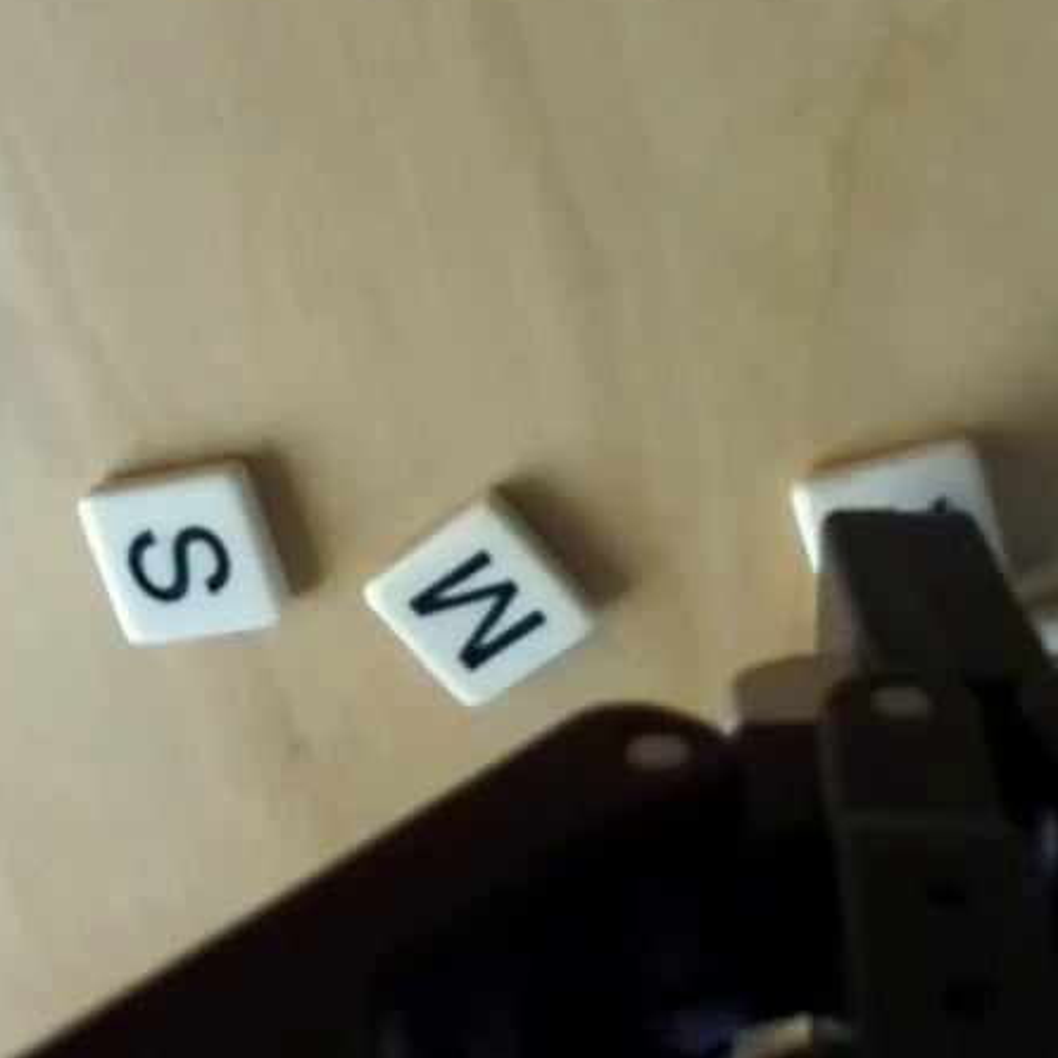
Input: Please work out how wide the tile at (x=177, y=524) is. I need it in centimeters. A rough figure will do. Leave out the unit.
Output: 2
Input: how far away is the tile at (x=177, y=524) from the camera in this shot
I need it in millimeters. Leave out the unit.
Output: 182
